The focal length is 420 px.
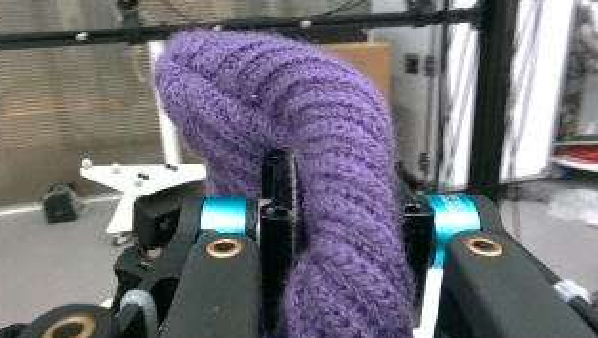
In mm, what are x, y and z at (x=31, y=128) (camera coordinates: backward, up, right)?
(-2211, 220, -1466)

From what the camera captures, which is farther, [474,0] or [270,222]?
[474,0]

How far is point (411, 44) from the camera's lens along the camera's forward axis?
7.210 ft

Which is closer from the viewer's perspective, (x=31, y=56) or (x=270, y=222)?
(x=270, y=222)

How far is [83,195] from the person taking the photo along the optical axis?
7.922ft

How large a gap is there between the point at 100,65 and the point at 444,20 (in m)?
1.833

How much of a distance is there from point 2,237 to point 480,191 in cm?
226.4

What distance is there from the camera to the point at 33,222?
7.360ft

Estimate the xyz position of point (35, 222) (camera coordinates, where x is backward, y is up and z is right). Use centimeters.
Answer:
(-224.2, -29.6, -146.2)

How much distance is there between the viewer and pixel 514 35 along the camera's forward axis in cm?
127.3

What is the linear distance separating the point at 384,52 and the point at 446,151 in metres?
0.824

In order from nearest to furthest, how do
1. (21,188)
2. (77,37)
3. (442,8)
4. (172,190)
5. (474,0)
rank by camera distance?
(172,190) < (77,37) < (442,8) < (474,0) < (21,188)

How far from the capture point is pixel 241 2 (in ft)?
7.726

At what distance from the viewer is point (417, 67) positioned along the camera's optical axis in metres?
2.183

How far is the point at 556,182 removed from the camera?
254.1cm

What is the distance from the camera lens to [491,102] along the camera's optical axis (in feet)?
4.420

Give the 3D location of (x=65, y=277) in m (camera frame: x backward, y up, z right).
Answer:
(-1.713, -0.459, -0.983)

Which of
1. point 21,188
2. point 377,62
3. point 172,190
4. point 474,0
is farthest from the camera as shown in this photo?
point 21,188

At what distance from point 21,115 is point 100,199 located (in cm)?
63.4

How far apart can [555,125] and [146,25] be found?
2193 mm

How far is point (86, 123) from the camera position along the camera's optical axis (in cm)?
230.1

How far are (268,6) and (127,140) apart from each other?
114.2 cm

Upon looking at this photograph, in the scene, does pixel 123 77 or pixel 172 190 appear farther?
pixel 123 77
